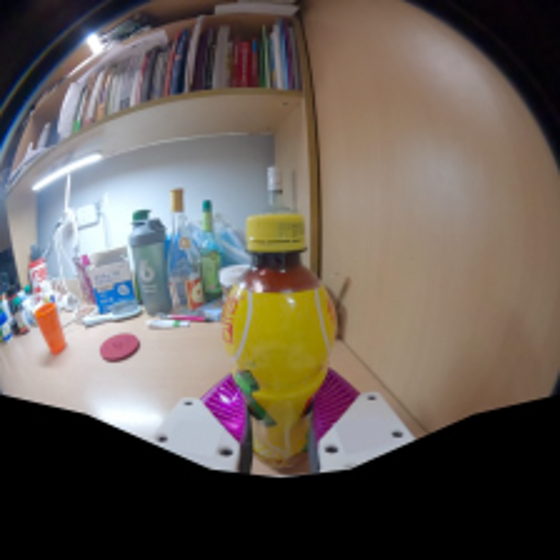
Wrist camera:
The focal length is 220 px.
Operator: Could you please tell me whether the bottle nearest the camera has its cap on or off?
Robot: Its cap is on.
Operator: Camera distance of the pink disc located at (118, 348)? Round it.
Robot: 30 centimetres.
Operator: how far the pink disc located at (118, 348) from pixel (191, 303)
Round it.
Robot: 19 centimetres.
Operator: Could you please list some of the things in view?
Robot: There are several bottles, a grey shaker-like bottle, an orange cup, a reddish disc, a blue and white box, books on a shelf, a desk and a lit lamp.
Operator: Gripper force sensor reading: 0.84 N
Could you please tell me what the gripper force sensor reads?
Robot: The gripper force sensor reads 0.84 N.
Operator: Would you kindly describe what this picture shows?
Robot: A gripper is at a drink bottle with a yellow label, in front of a desk holding various bottles and other items, with a shelf of books above.
